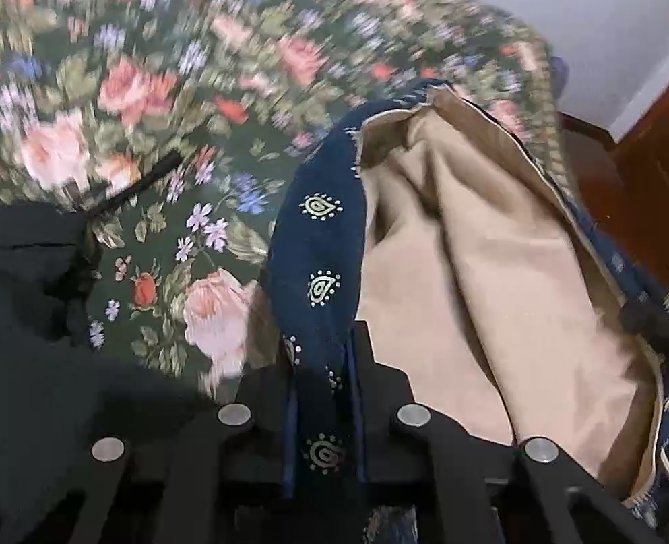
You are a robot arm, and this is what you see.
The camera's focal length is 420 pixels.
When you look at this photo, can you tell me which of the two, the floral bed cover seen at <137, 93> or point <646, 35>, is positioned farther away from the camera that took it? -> Point <646, 35> is the more distant one.
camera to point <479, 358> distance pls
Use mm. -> Its depth is about 169 mm.
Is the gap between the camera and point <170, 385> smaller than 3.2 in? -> No.
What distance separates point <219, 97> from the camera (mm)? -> I'd say 256 mm.
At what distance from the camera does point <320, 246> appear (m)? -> Maybe 0.131 m.
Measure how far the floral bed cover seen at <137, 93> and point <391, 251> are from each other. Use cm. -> Best guess: 20.2 cm.
